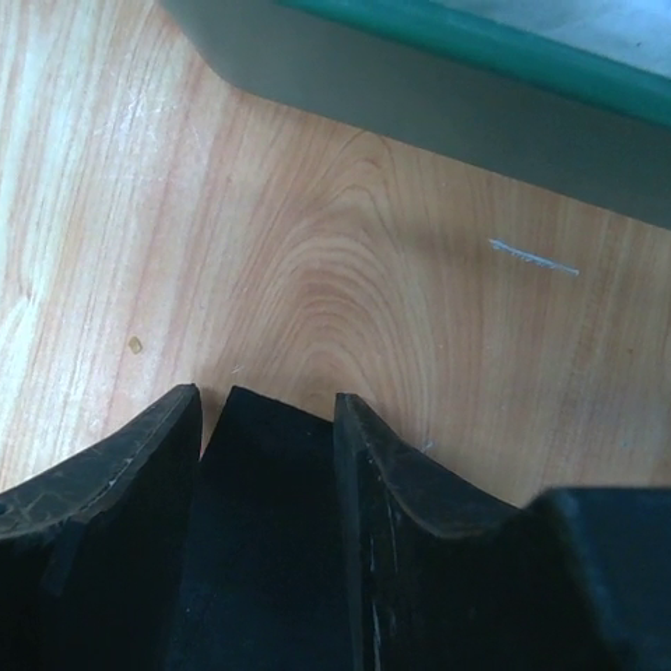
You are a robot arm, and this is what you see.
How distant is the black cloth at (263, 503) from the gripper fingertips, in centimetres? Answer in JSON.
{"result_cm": 2.7}
